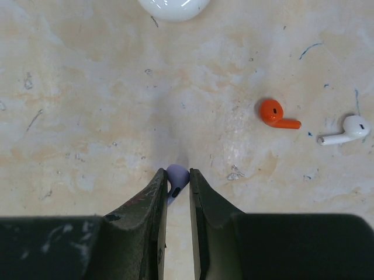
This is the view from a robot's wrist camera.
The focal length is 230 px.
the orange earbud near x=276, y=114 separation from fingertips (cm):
7.3
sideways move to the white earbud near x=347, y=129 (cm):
right by 11.7
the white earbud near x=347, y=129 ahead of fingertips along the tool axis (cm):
2.9
